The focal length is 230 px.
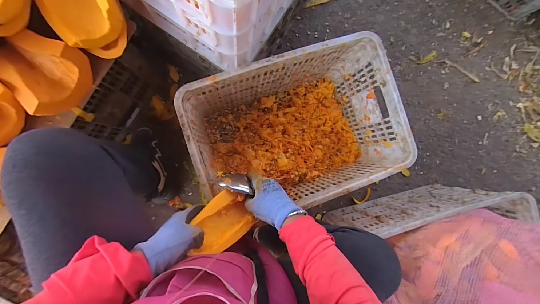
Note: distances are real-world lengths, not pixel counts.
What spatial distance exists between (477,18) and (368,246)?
1.053m

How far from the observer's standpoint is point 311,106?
0.800 metres

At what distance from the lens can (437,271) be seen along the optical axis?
1.619 ft

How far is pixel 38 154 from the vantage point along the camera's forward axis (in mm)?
313

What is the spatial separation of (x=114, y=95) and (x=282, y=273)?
0.606m

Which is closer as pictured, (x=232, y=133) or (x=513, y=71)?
(x=232, y=133)

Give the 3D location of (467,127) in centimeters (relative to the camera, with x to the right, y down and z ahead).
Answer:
(77.8, -9.5, 90.7)

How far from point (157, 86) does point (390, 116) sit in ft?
2.403

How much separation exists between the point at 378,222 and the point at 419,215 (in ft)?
0.344

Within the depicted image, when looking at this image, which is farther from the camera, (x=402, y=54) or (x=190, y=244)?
(x=402, y=54)

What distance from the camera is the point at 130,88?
65.4cm

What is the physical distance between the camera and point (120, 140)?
0.753m

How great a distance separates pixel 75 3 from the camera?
0.425m

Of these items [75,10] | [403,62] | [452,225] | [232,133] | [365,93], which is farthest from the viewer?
[403,62]

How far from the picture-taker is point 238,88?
0.623 meters

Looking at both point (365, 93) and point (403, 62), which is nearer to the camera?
point (365, 93)

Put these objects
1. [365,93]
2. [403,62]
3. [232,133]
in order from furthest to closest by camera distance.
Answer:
[403,62] → [232,133] → [365,93]

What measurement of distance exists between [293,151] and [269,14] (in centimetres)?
38.4

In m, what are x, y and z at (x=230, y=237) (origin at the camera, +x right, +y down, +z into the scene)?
(-0.079, 0.172, 0.466)

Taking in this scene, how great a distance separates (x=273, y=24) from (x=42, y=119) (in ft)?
1.785

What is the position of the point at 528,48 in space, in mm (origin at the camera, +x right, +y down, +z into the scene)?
(1030, -412, 918)

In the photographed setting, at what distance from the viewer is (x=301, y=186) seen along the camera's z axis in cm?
70.6

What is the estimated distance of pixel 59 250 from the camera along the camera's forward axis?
0.326 meters
